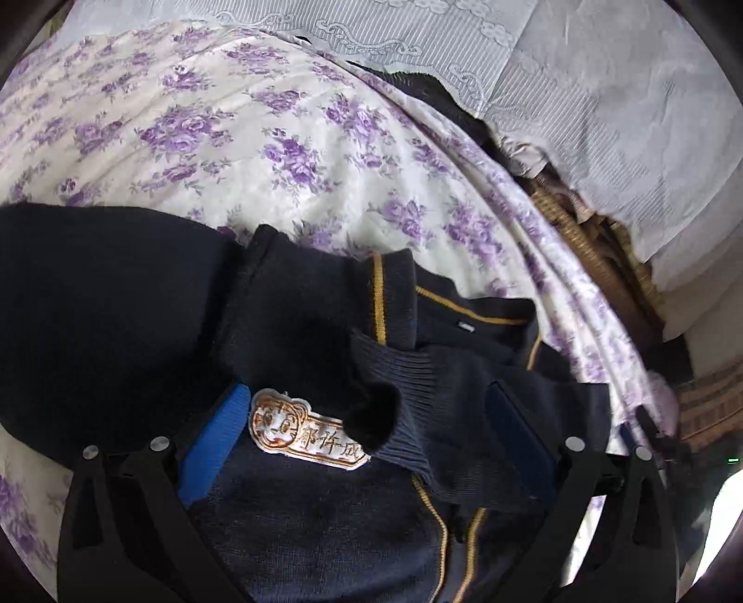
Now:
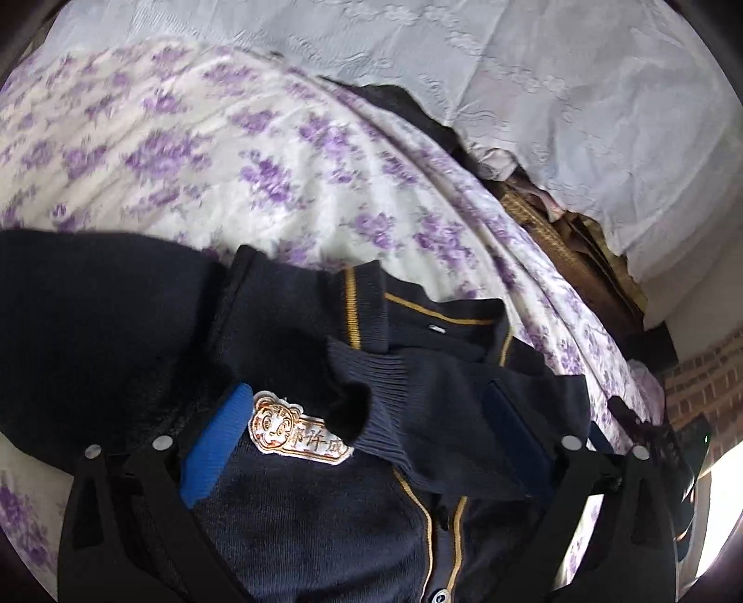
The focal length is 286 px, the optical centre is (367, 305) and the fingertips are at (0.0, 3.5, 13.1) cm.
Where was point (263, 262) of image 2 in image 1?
[284, 244]
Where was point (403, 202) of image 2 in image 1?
[434, 191]
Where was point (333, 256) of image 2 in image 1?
[360, 243]
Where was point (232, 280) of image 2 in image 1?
[249, 262]
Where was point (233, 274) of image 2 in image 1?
[250, 255]
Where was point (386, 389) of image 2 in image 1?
[412, 390]
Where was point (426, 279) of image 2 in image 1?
[457, 274]
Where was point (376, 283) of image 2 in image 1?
[405, 273]
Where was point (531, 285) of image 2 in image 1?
[560, 287]
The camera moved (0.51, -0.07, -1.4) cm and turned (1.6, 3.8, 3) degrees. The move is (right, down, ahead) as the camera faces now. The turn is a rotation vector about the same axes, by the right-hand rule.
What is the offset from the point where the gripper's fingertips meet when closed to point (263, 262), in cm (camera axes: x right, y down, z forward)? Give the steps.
In image 1: (284, 244)
Lens distortion: small
Corrected for the turn = (284, 244) rotated by (-1.6, -3.8, -3) degrees = (261, 256)
Disparity in y = 256 - 262 = -6 px, too small to triangulate
Depth by eye: about 14.5 cm
Right of the camera: about -5.6 cm
Down from the camera: about -2.3 cm
From the fingertips = (right, down, depth) - fingertips = (-5.6, -2.3, 14.5) - (0.0, 3.5, 13.1) = (-5.6, -5.8, 1.4) cm
Between the fingers? no
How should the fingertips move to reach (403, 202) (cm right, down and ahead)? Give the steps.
In image 1: (434, 191)
Lens distortion: small
Corrected for the turn = (434, 191) rotated by (-1.6, -3.8, -3) degrees = (408, 199)
Disparity in x = 408 - 403 = 5 px, too small to triangulate
Depth by eye: about 26.4 cm
Right of the camera: about 3.5 cm
Down from the camera: about -10.0 cm
From the fingertips = (right, down, depth) - fingertips = (3.5, -10.0, 26.4) - (0.0, 3.5, 13.1) = (3.5, -13.5, 13.3) cm
Between the fingers? no
